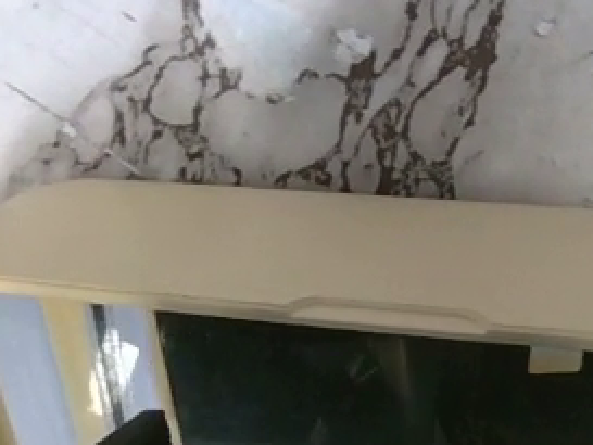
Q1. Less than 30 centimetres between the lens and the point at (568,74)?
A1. Yes.

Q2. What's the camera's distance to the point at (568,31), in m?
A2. From the lens, the point at (568,31) is about 0.137 metres away.

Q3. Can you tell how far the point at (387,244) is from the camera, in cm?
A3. The point at (387,244) lies at roughly 13.1 centimetres from the camera.

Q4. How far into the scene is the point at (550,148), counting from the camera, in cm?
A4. In this image, the depth of the point at (550,148) is roughly 14.6 centimetres.

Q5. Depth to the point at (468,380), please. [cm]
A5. The range from the camera to the point at (468,380) is 14.8 centimetres.

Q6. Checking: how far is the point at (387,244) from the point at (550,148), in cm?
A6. Going straight from the point at (387,244) to the point at (550,148) covers 3.4 centimetres.

